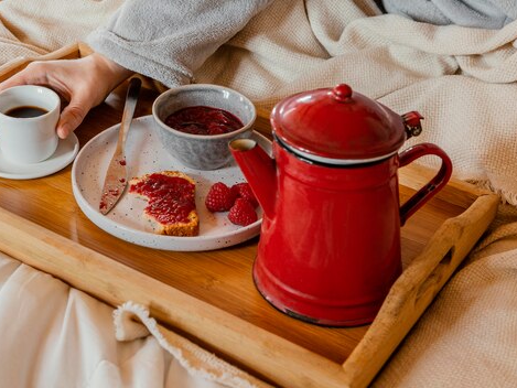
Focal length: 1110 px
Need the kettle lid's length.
11.1 cm
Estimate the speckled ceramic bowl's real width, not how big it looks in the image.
10.6 cm
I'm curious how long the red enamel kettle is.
20.5 cm
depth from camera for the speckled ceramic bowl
113.6 cm
